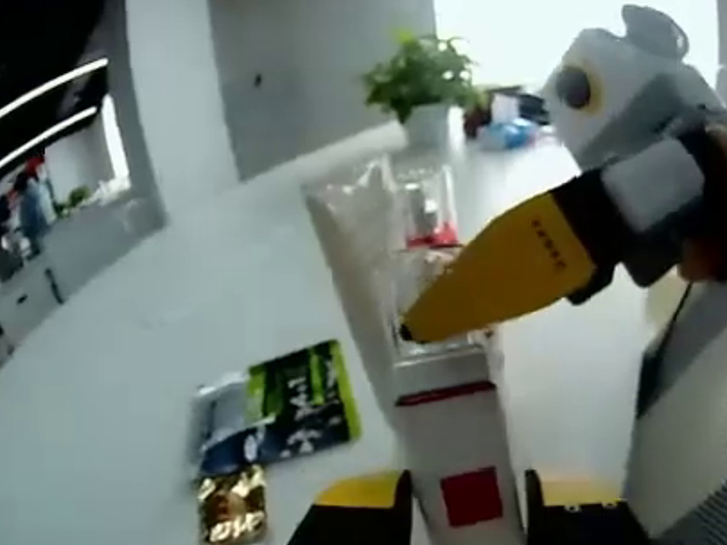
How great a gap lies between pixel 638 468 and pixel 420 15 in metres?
2.612

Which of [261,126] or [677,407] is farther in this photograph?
[261,126]

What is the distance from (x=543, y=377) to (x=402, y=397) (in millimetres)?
212

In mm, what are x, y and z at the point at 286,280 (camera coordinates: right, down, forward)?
(-103, 9, 502)

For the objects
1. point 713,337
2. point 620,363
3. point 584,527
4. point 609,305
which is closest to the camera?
point 584,527

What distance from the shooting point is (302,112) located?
2.798 m

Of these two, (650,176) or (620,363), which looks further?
(620,363)

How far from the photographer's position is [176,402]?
13.53 inches

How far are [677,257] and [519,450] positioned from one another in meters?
0.168

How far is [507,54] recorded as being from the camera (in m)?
1.914

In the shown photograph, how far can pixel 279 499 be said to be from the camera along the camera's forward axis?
22.6cm

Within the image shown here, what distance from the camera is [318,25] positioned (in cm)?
236.8

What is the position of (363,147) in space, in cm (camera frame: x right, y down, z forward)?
(-1.4, -42.0, 124.7)

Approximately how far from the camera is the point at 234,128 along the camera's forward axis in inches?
120.46

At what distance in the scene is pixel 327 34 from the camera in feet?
7.817

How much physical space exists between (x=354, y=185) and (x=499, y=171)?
0.656m

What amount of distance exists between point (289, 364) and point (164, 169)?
8.389ft

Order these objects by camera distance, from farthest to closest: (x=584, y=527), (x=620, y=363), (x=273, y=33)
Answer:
(x=273, y=33), (x=620, y=363), (x=584, y=527)

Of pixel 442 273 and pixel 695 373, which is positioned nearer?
pixel 442 273

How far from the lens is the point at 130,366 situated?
42.7 centimetres

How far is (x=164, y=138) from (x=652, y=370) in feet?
9.271

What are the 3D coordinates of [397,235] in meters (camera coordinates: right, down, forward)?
(0.017, -0.018, 0.189)

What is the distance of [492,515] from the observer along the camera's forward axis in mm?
83
